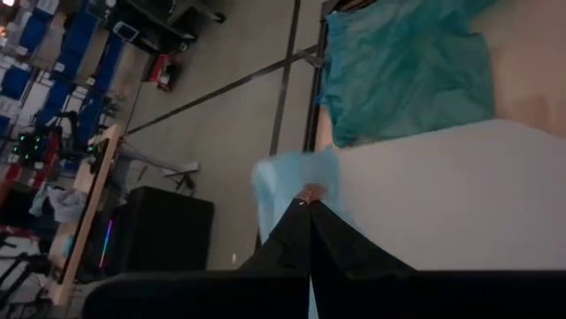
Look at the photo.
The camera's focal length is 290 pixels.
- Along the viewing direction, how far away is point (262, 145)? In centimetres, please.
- Approx. 209.1 cm.
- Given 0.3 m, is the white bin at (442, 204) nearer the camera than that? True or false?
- False.
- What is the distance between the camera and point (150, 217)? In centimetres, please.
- Approx. 186.2 cm.
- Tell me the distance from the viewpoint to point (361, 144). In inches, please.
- Approx. 19.3 in.
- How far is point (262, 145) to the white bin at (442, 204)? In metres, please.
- Approx. 1.766 m.
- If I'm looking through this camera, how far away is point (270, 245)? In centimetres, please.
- Approx. 6.9 cm.
